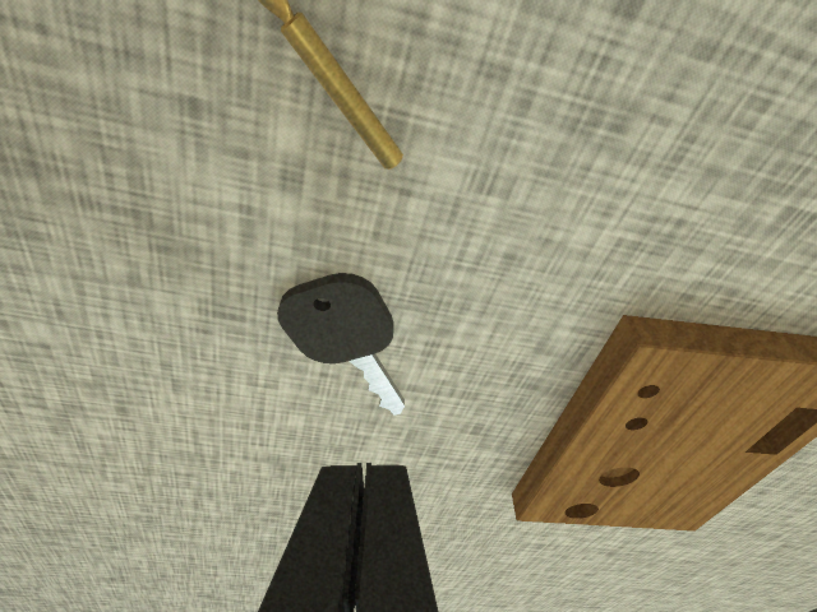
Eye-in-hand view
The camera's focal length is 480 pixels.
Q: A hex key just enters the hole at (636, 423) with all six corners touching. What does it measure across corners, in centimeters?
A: about 0.6 centimeters
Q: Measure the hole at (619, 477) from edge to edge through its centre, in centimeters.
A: about 1.2 centimeters
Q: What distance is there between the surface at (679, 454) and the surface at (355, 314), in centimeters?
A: about 10.7 centimeters
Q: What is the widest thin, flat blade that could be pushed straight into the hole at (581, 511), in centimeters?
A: about 1.2 centimeters
